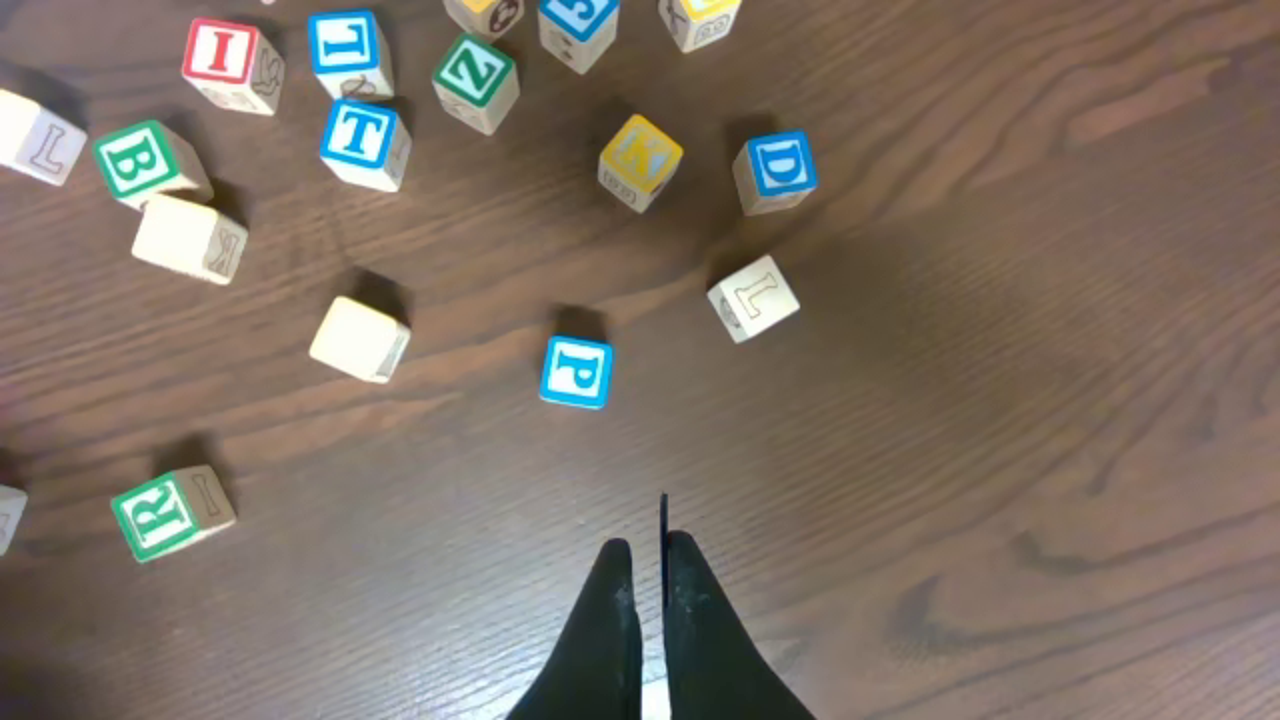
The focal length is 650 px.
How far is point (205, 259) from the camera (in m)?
0.292
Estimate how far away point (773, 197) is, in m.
0.325
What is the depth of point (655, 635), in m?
0.323
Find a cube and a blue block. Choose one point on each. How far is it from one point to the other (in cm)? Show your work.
Cube: pixel (643, 157), depth: about 31.6 cm
Blue block: pixel (575, 371), depth: about 30.1 cm
Difference across the image: about 10.9 cm
Depth difference = 31.6 - 30.1 = 1.5 cm
Straight-line distance = sqrt(difference across the image^2 + depth difference^2) = sqrt(10.9^2 + 1.5^2) = 11.0 cm
